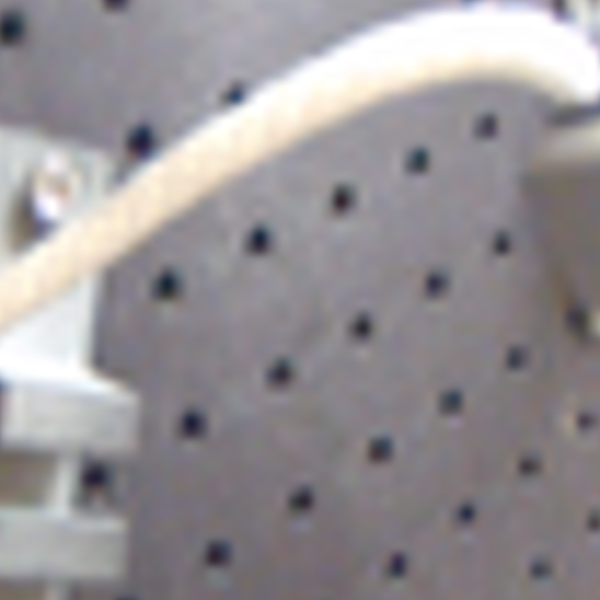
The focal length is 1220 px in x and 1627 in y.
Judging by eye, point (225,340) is 0.27 m from the camera.
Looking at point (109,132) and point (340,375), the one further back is point (340,375).
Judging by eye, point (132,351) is 0.26 m from the camera.
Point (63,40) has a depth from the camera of 0.24 m.
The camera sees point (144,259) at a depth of 0.26 m.
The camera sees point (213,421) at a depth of 0.27 m.
